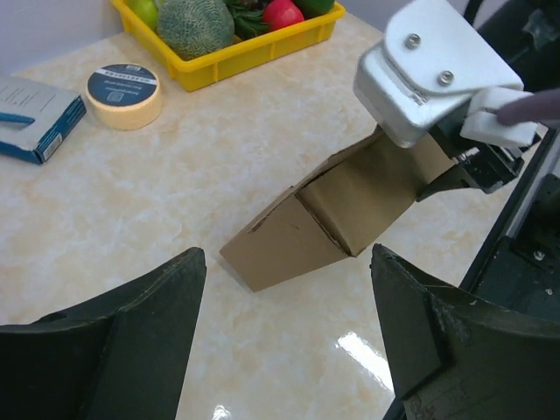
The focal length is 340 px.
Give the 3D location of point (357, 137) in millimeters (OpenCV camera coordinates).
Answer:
(120, -120, 564)

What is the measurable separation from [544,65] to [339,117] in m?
0.427

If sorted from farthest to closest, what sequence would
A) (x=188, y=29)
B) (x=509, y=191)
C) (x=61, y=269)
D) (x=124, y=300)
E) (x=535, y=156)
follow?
1. (x=535, y=156)
2. (x=509, y=191)
3. (x=188, y=29)
4. (x=61, y=269)
5. (x=124, y=300)

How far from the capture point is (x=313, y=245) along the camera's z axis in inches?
10.03

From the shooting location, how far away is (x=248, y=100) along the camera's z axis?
573 mm

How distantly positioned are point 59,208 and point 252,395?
31.8 centimetres

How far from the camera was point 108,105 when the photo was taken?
0.469m

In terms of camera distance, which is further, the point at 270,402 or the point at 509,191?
the point at 509,191

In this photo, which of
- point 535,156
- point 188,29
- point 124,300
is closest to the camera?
point 124,300

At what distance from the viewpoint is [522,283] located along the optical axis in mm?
454

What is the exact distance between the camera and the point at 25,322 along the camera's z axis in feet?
1.135

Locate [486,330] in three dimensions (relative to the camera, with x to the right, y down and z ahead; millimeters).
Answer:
(37, 22, 61)

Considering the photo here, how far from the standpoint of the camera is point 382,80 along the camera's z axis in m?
0.135

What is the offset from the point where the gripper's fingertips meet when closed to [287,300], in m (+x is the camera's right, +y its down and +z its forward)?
(0.003, 0.086, 0.251)

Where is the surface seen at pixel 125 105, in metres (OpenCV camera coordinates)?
(-0.222, -0.147, 0.474)

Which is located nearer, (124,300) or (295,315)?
(124,300)

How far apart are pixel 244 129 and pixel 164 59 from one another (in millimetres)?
184

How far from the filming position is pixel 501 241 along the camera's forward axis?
49.0 centimetres

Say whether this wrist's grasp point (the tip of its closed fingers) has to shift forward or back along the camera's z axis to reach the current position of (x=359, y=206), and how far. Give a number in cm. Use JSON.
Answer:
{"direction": "forward", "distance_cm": 9.4}

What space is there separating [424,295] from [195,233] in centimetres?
36.9

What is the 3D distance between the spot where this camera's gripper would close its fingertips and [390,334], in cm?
5.3

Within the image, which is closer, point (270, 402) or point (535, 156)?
point (270, 402)

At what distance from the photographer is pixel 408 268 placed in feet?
0.373

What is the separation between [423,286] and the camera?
0.096 metres

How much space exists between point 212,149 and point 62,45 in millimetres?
332

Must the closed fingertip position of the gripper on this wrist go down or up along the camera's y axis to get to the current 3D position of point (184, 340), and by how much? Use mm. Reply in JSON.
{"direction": "down", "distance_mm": 27}

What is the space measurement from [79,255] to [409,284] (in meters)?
0.401
